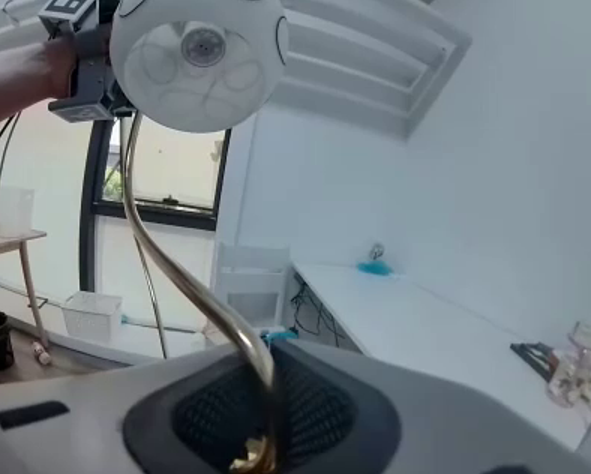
camera to the spot at pixel (173, 329) distance pls

1.38 m.

Depth ordering question: the spot at pixel (347, 36) in front of the spot at pixel (387, 137) relative to the camera? (Y/N)

Y.

How far is the spot at pixel (330, 198) from where the picture was taken?

1.23 m.

Distance from camera: which is greater, the spot at pixel (102, 336) or the spot at pixel (176, 326)?

The spot at pixel (176, 326).

